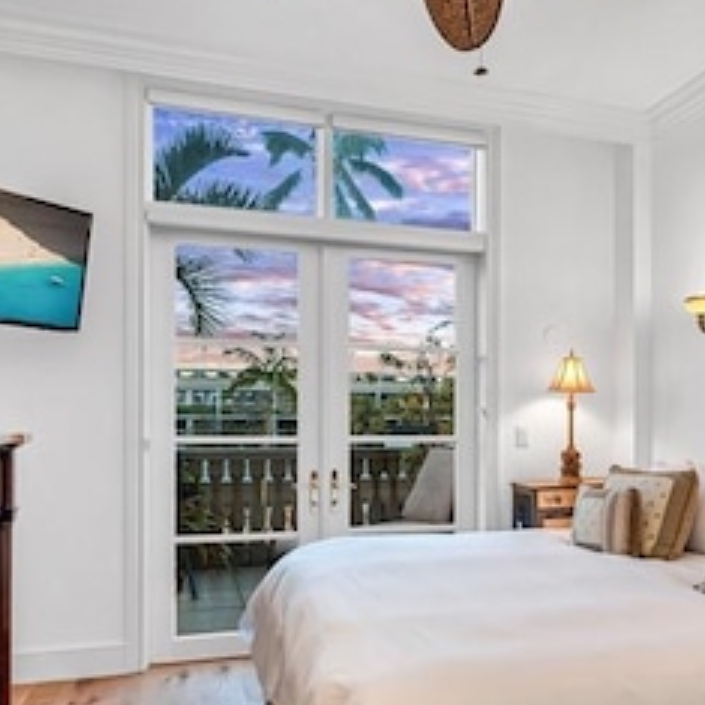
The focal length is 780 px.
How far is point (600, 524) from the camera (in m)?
3.041
